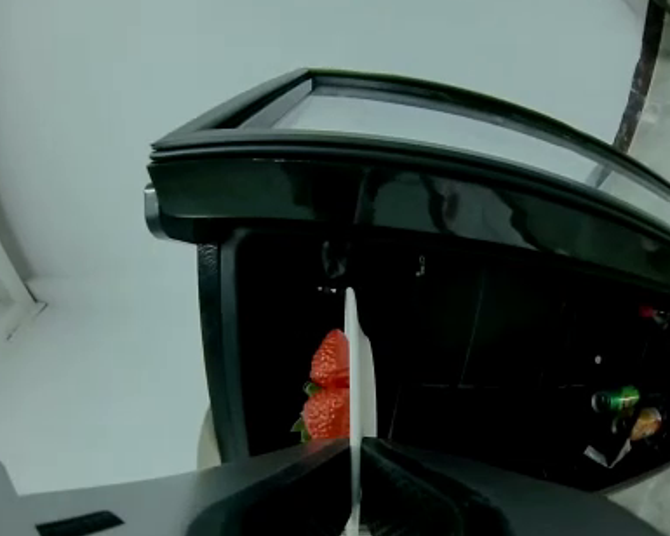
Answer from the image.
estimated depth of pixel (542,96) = 23 in
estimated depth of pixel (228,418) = 8 in
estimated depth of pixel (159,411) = 28 in
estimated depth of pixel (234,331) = 8 in
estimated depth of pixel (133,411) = 27 in
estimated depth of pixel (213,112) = 7 in
